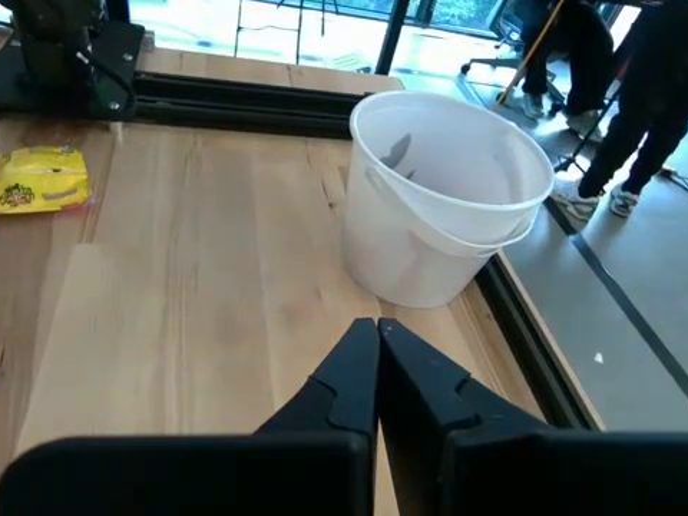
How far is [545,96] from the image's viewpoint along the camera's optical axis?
280.6 cm

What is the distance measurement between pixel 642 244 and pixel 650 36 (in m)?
0.889

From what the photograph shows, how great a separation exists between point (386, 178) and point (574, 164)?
101.42 inches

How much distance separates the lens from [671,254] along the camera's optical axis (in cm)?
210.9

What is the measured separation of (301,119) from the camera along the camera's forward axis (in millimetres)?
502

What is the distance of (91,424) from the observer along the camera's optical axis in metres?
0.252

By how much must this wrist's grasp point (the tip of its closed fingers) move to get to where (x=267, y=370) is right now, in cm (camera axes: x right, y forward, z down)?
(-5.8, 19.0, 5.4)

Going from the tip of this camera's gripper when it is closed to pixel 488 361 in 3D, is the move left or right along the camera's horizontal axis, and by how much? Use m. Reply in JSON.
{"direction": "right", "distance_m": 0.097}

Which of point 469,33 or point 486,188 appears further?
point 469,33

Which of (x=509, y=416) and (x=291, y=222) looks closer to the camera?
(x=509, y=416)

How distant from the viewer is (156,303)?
0.317 metres

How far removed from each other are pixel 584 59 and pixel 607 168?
92.3cm

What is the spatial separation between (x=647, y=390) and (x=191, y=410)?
1677 millimetres

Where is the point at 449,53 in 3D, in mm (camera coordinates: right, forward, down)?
(714, 3174, -1388)

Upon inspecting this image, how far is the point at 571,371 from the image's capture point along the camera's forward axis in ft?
1.094

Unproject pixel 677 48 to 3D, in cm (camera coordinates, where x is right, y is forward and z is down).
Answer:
(116.5, 163.5, -73.5)

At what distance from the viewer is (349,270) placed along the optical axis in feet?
1.234

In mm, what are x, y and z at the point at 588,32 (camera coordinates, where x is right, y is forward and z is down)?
(1291, 2469, -1194)

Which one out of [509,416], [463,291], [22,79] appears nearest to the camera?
[509,416]

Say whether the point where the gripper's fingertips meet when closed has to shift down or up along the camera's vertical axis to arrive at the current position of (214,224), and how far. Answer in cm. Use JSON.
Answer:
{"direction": "up", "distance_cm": 4.6}

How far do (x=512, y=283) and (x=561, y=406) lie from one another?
0.107 metres

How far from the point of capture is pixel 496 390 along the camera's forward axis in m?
0.329

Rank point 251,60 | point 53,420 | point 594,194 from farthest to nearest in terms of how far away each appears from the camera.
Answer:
point 594,194 > point 251,60 > point 53,420

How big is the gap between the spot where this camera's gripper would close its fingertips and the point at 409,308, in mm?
261

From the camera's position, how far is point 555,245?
6.447 feet

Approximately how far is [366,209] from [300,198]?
133mm

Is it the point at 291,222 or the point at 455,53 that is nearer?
the point at 291,222
